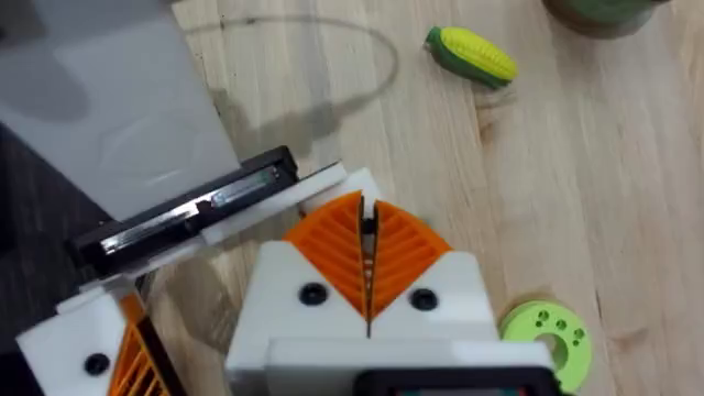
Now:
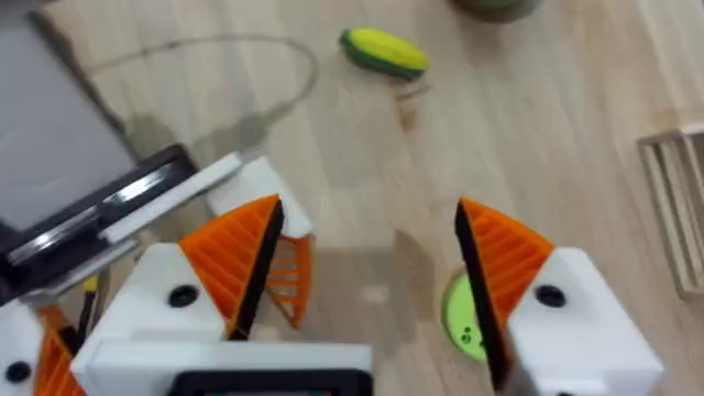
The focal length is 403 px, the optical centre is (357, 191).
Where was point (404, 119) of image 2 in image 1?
[483, 129]
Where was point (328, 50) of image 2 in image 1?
[412, 45]
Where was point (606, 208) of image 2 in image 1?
[686, 254]
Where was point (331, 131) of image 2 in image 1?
[405, 132]
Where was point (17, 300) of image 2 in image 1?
[101, 289]
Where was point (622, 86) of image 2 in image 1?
out of view
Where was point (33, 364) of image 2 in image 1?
[113, 357]
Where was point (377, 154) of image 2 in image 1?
[450, 163]
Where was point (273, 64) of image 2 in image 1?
[353, 53]
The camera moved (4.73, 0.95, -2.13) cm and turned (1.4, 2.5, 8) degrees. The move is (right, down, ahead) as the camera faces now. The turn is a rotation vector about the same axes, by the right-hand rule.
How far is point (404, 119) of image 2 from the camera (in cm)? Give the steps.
Match in image 1: (483, 129)
Lens distortion: small
Without the rotation = (483, 129) rotated by (-1.4, -2.5, -8) degrees = (455, 124)
Shift in x = 455 - 404 = 51 px
Pixels from centre = 455 - 357 = 98 px
Depth = (focal length * move right - pixels from centre * move ahead) / shift = (403 * 4.73 - 98 * (-2.13)) / 51 = (1906.19 - (-208.74)) / 51 = 2114.93 / 51 = 41.5 cm
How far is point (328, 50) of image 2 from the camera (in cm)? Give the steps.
Match in image 1: (412, 45)
Lens distortion: small
Without the rotation = (412, 45) rotated by (-1.4, -2.5, -8) degrees = (374, 52)
Shift in x = 374 - 328 = 46 px
Pixels from centre = 374 - 357 = 17 px
Depth = (focal length * move right - pixels from centre * move ahead) / shift = (403 * 4.73 - 17 * (-2.13)) / 46 = (1906.19 - (-36.21)) / 46 = 1942.4 / 46 = 42.2 cm
